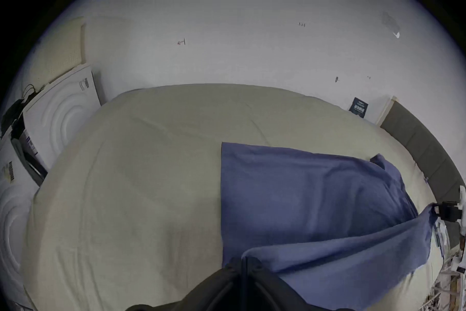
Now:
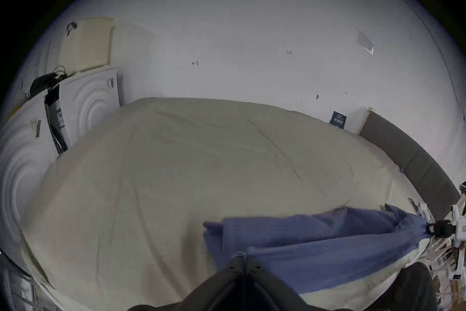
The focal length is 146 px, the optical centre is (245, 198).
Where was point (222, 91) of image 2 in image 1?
[218, 72]
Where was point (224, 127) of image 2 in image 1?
[211, 143]
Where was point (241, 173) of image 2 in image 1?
hidden
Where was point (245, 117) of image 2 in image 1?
[246, 114]
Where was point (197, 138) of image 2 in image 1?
[165, 177]
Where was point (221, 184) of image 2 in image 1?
hidden
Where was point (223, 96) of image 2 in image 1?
[220, 79]
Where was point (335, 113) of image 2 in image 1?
[356, 100]
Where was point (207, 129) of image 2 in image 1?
[184, 152]
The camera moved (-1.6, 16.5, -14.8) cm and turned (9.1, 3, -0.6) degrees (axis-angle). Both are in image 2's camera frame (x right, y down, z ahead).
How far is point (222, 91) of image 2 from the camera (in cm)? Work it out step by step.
Match in image 1: (218, 72)
Lens distortion: too large to triangulate
Depth: about 87.3 cm
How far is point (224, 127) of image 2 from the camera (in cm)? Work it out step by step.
Match in image 1: (211, 143)
Lens distortion: too large to triangulate
Depth: about 44.7 cm
